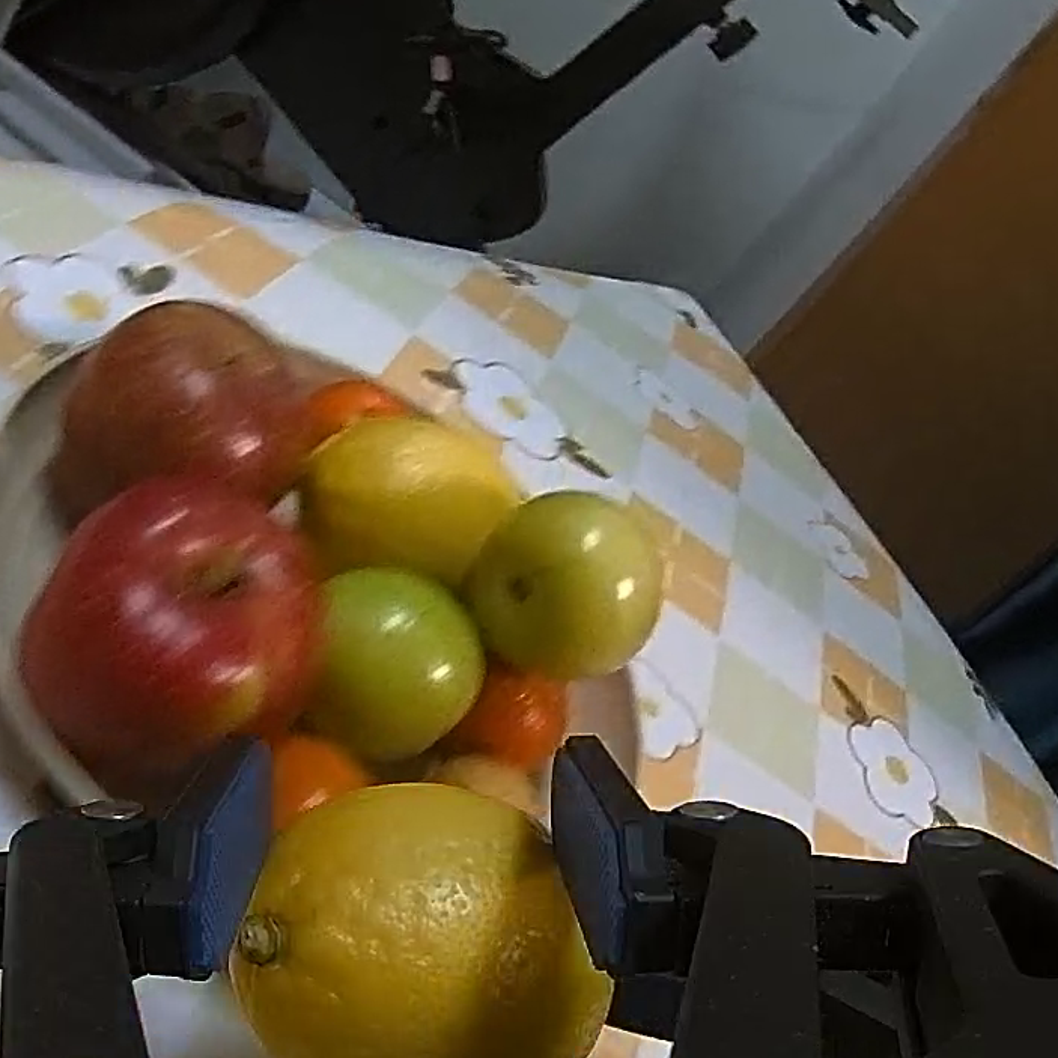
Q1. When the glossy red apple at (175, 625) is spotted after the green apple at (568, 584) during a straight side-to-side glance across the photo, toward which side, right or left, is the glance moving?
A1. left

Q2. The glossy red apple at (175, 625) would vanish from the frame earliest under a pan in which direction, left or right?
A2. right

